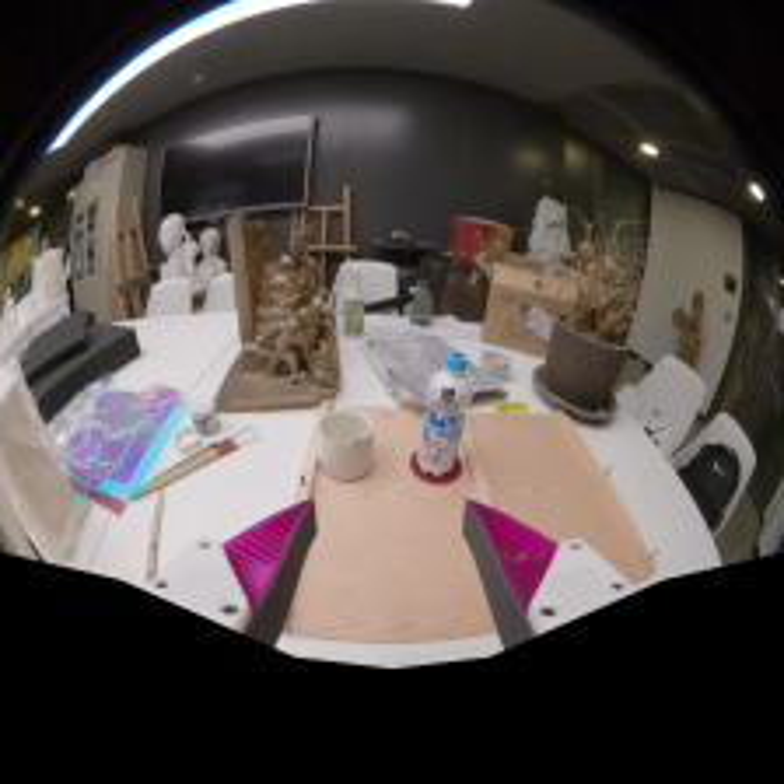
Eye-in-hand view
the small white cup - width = 78 millimetres
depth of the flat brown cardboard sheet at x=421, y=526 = 406 millimetres
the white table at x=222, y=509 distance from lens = 384 millimetres
